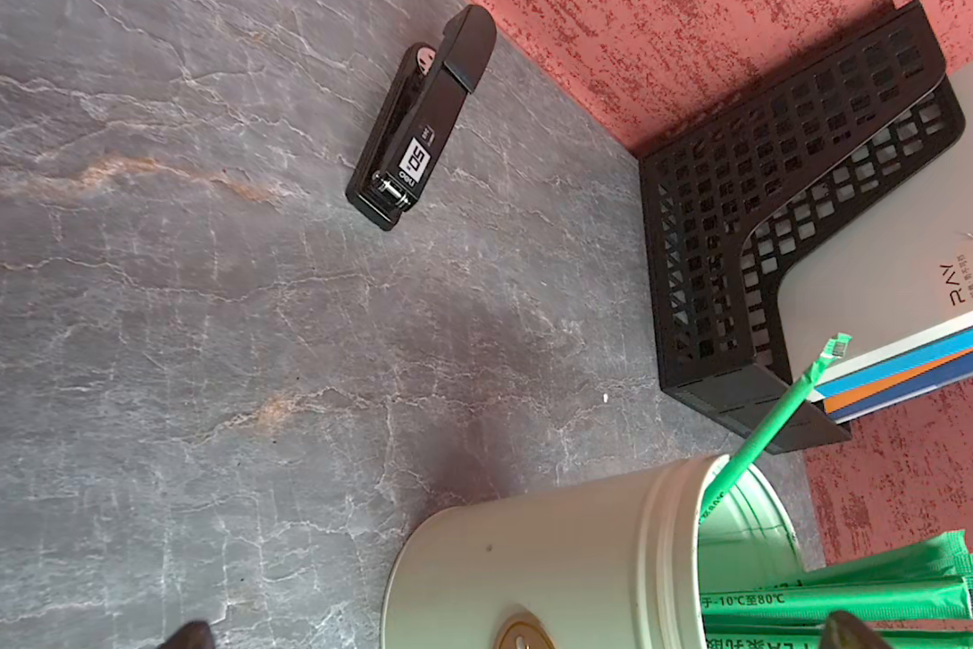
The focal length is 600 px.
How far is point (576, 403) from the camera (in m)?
0.44
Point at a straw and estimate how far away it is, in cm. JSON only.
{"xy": [771, 426], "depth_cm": 22.1}
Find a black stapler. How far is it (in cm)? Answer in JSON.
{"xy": [438, 76], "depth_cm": 35.2}
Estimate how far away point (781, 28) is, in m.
0.56
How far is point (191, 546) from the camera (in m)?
0.23
